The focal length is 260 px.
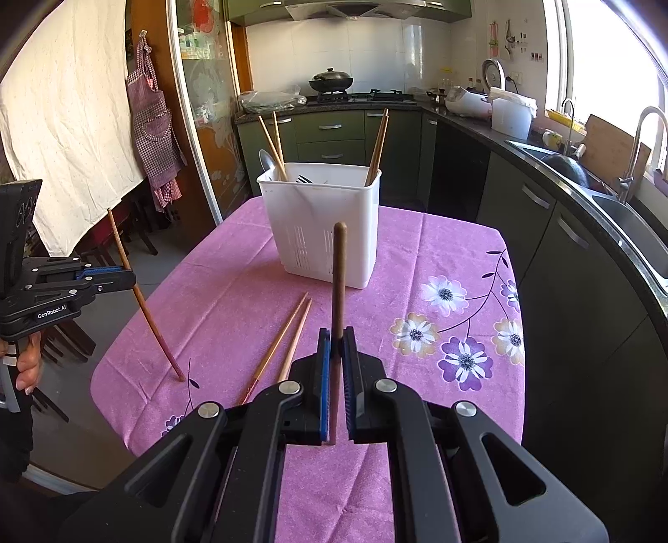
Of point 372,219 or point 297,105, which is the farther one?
point 297,105

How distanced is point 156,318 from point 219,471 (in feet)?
1.25

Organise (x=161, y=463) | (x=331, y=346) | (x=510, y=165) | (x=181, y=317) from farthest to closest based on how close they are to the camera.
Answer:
1. (x=510, y=165)
2. (x=181, y=317)
3. (x=331, y=346)
4. (x=161, y=463)

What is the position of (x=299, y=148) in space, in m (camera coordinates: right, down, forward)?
(-0.224, -0.879, 1.620)

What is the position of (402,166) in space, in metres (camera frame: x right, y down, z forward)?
(0.516, -0.798, 1.707)

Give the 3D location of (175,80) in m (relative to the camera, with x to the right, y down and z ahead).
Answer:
(-0.732, -0.916, 0.772)

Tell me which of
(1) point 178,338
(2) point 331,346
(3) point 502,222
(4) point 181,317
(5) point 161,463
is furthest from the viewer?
(3) point 502,222

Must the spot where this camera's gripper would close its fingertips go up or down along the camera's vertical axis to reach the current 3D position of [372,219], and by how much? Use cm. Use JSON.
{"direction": "up", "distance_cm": 10.0}

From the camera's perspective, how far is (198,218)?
137.5cm

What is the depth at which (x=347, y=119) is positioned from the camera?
57.80 inches

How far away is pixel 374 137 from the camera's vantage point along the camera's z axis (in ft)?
5.11

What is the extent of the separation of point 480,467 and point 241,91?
223.0cm

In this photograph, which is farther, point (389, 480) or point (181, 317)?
point (181, 317)

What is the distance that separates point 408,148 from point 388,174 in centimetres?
25.4

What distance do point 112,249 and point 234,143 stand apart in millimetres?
1655

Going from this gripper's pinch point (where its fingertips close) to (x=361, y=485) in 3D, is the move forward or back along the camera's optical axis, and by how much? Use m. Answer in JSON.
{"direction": "forward", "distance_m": 0.050}

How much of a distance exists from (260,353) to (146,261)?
1985mm

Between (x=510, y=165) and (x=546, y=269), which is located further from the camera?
(x=510, y=165)

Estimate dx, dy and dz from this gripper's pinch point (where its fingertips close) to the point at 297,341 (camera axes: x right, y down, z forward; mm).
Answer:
(-43, 44, 176)

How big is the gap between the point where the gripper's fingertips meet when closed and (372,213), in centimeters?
18.5

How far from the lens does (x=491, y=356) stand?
259mm

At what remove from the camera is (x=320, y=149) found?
162.9 cm

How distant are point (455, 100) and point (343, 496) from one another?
160.8 centimetres

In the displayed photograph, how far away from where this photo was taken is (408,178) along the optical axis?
177.6cm

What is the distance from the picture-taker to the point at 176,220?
197.1 centimetres

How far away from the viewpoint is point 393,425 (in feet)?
0.22

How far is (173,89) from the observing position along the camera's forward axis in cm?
81.1
